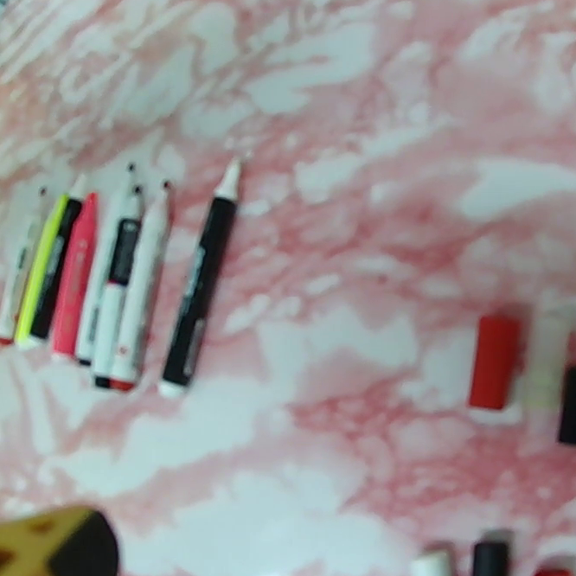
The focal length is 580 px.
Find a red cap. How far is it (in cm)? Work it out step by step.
Location: (499, 331)
Edge pixels: (489, 408), (501, 315)
Size in pixels = √((501 - 489)² + (408 - 315)²) = 94 px
Actual size ≈ 3.7 cm
Depth = focal length × actual size / size in pixels = 580 × 3.7 / 94 = 22.8 cm
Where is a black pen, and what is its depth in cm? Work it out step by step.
Location: (200, 289)
Edge pixels: (172, 395), (233, 159)
Size in pixels = √((233 - 172)² + (395 - 159)²) = 244 px
Actual size ≈ 13.6 cm
Depth = focal length × actual size / size in pixels = 580 × 13.6 / 244 = 32.3 cm
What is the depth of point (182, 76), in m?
0.380
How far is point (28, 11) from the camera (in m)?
0.589
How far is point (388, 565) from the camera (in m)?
0.229
